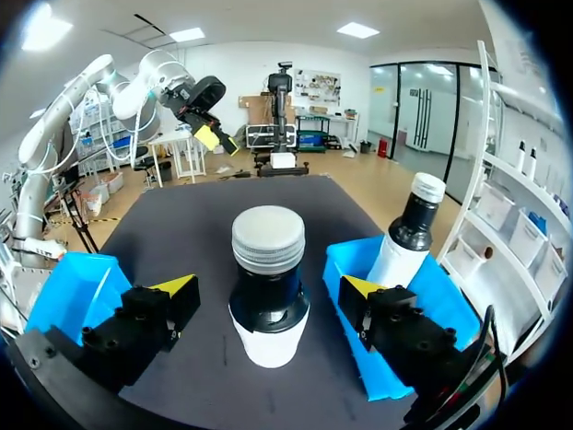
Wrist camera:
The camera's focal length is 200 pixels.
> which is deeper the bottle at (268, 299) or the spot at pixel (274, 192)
The spot at pixel (274, 192), I'd say.
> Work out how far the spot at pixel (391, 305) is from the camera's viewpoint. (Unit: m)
Roughly 0.065 meters from the viewpoint.
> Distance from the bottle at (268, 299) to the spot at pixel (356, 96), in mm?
Just about 5025 millimeters.
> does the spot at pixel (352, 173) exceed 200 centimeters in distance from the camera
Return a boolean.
true
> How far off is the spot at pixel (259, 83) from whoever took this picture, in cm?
The camera is 336.9 centimeters from the spot at pixel (259, 83).
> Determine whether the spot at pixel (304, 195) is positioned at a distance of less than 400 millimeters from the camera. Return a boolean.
false
